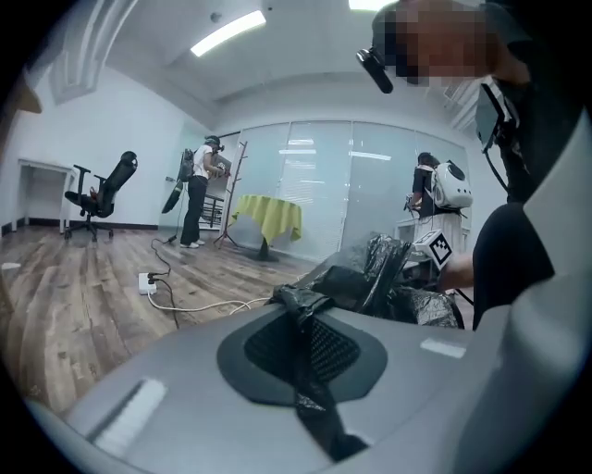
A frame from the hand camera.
What is the direct line distance between the yellow-draped table near (268, 218) and the point at (343, 243)? Tell me briefly.
Around 119 cm, point to point.

How far are the point at (378, 143) and the point at (408, 143) from each other? Tell me briefly.
Around 52 cm.

Can you tell if the point at (166, 248) is closer to the camera than the point at (208, 230)? Reply YES or NO.
YES.

